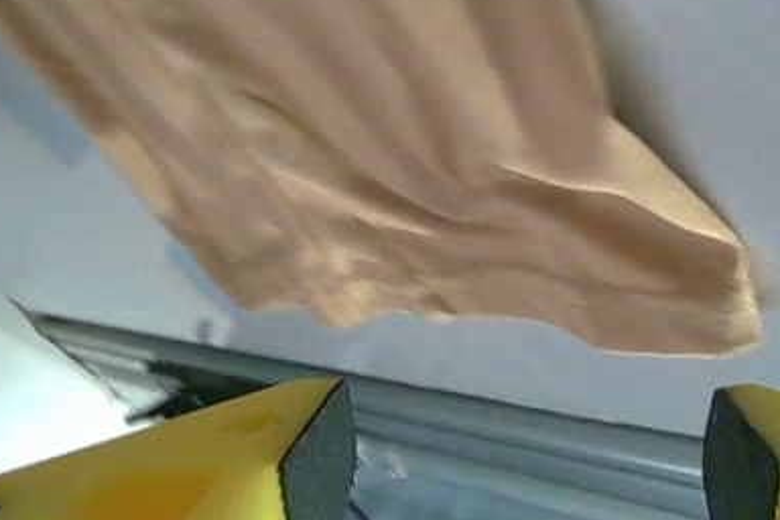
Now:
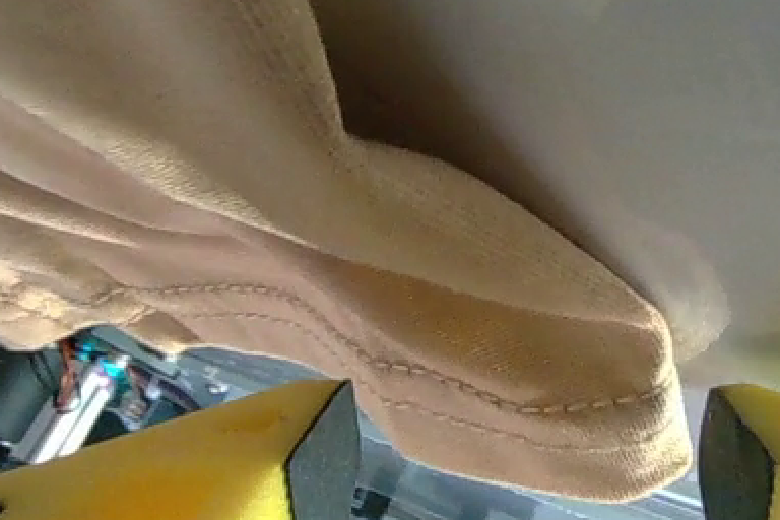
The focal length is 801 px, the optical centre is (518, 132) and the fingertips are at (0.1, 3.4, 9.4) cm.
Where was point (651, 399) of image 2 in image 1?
[734, 288]
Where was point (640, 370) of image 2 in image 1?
[728, 270]
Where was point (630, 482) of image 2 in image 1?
[724, 342]
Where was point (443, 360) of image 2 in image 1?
[622, 273]
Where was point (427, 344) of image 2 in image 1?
[614, 264]
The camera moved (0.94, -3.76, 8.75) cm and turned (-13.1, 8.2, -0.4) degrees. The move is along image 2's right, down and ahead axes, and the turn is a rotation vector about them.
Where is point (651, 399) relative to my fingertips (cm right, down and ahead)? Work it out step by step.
Same point in image 1: (734, 288)
Lens distortion: small
Corrected for the turn = (734, 288) rotated by (13.1, -8.2, 0.4) degrees = (611, 102)
Shift in y = 102 - 399 = -297 px
Pixels from centre = 102 - 132 = -30 px
Depth = (focal length * move down - pixels from centre * move ahead) / shift = (801 * (-3.76) - (-30) * 8.75) / (-297) = (-3011.76 - (-262.5)) / (-297) = -2749.26 / (-297) = 9.3 cm
Right of the camera = (x - centre x) * depth / focal length = (651 - 518) * 9.3 / 801 = 1.5 cm
Down from the camera = (y - centre y) * depth / focal length = (399 - 132) * 9.3 / 801 = 3.1 cm
Offset = (right, down, depth) - fingertips = (1.5, 3.1, 9.3) - (0.1, 3.4, 9.4) = (1.4, -0.3, -0.1) cm
Between the fingers? yes
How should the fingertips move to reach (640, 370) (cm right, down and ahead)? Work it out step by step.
Same point in image 1: (728, 270)
Lens distortion: small
Corrected for the turn = (728, 270) rotated by (13.1, -8.2, 0.4) degrees = (607, 85)
Shift in y = 85 - 370 = -285 px
Pixels from centre = 85 - 132 = -47 px
Depth = (focal length * move down - pixels from centre * move ahead) / shift = (801 * (-3.76) - (-47) * 8.75) / (-285) = (-3011.76 - (-411.25)) / (-285) = -2600.51 / (-285) = 9.1 cm
Right of the camera = (x - centre x) * depth / focal length = (640 - 518) * 9.1 / 801 = 1.4 cm
Down from the camera = (y - centre y) * depth / focal length = (370 - 132) * 9.1 / 801 = 2.7 cm
Offset = (right, down, depth) - fingertips = (1.4, 2.7, 9.1) - (0.1, 3.4, 9.4) = (1.3, -0.7, -0.3) cm
Between the fingers? yes
